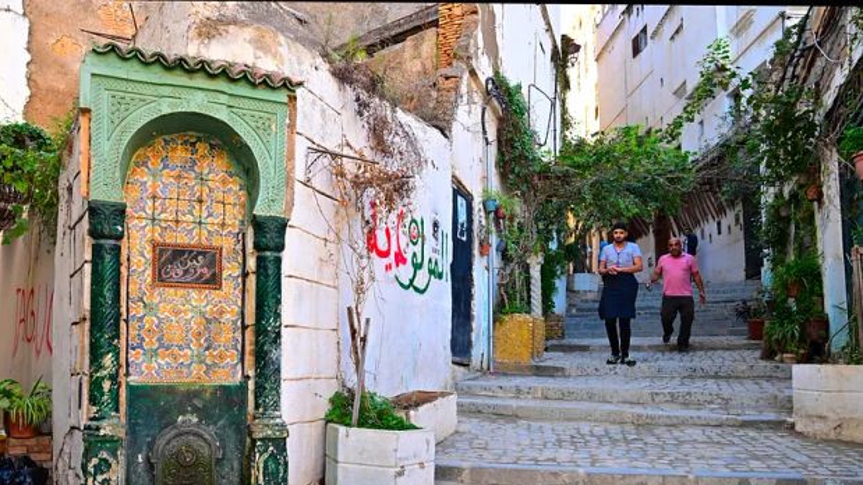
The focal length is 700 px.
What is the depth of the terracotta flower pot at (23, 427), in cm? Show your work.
Endpoints: (4, 424), (39, 431)
True size: about 29.2 cm
Size in pixels = sqrt((39 - 4)^2 + (431 - 424)^2) = 36 px
Depth = focal length * true size / size in pixels = 700 * 29.2 / 36 = 567.8 cm
